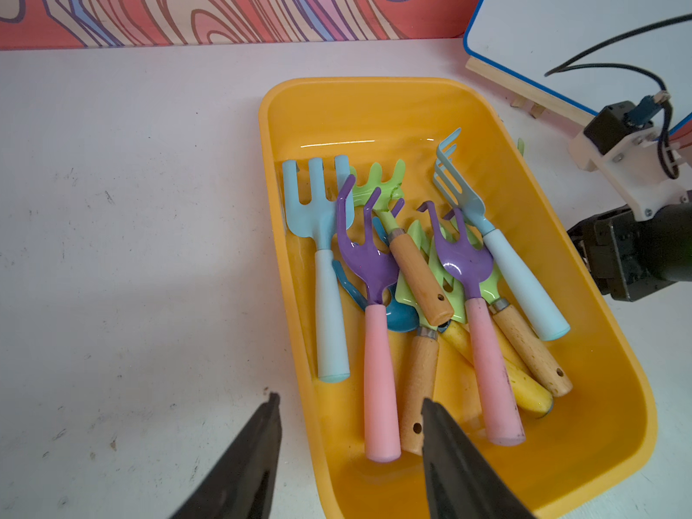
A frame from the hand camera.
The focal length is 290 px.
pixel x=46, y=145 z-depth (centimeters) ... 28.4
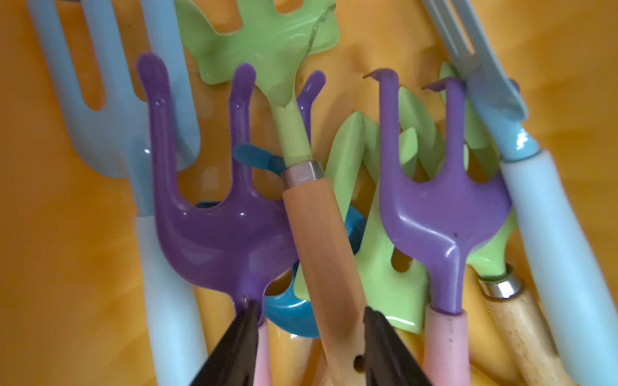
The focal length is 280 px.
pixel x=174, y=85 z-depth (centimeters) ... 10.8
